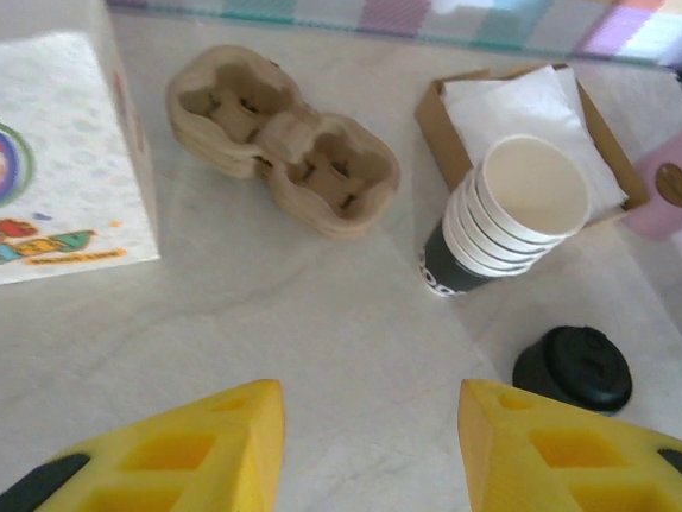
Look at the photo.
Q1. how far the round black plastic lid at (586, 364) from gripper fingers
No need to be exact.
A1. 39 cm

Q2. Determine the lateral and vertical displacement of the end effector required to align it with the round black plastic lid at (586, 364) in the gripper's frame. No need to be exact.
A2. 20 cm to the right and 22 cm down

